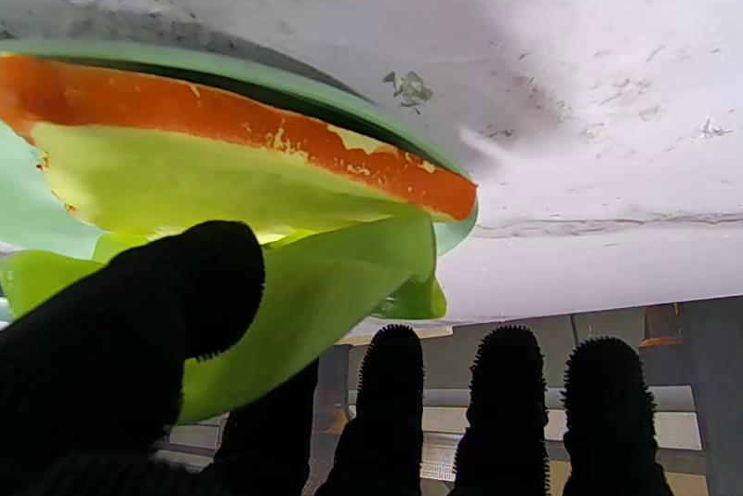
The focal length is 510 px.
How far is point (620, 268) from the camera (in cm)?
28.9
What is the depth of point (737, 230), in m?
0.22
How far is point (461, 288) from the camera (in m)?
0.36
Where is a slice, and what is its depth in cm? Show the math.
Location: (174, 154)
Edge pixels: (21, 135), (473, 206)
Size in pixels = √((473 − 21)² + (206 − 135)²) = 458 px
True size ≈ 10.1 cm
Depth = focal length × true size / size in pixels = 510 × 10.1 / 458 = 11.2 cm
